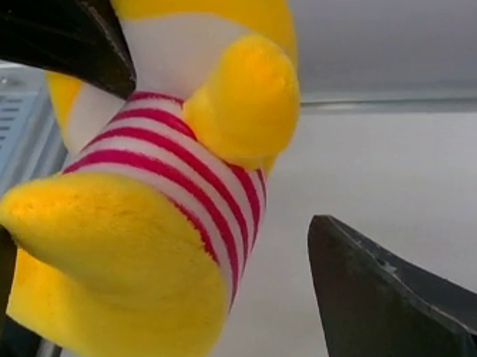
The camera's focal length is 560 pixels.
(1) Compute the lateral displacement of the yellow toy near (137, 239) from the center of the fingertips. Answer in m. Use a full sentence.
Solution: The side offset from the fingertips to the yellow toy works out to 0.006 m to the left.
